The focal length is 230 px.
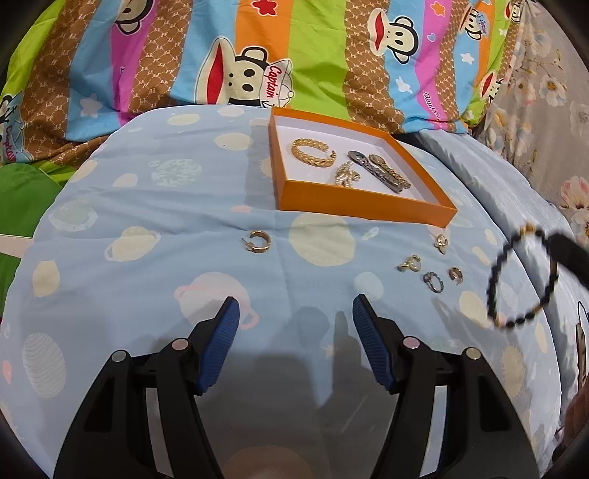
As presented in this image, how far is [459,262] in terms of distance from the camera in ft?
0.655

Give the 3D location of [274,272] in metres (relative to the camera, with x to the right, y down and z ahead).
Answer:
(-0.013, 0.022, 0.149)

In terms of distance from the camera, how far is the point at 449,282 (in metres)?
0.176

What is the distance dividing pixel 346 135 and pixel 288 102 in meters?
0.185

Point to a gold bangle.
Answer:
(313, 153)

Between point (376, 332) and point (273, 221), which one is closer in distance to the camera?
point (376, 332)

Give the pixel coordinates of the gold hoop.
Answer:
(260,241)

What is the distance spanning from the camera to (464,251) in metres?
0.216

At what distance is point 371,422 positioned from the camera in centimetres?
9.2

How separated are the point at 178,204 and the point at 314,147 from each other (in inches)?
7.72

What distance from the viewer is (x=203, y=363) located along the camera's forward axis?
0.220ft

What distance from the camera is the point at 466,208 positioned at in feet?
0.986

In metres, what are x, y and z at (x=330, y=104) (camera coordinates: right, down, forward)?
(0.086, -0.318, 0.461)

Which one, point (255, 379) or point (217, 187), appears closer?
point (255, 379)

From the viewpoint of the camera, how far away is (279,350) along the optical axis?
11.5cm

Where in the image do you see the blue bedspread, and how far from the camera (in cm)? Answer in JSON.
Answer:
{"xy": [155, 258], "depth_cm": 13.3}

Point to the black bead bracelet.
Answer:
(523, 280)

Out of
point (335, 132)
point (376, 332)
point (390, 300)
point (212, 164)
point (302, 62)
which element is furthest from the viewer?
point (302, 62)

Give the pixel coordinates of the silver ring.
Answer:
[434,282]

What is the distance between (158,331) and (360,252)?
0.154 m

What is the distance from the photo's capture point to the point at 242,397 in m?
0.093

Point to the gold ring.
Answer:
(411,264)

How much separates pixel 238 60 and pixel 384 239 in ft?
1.439
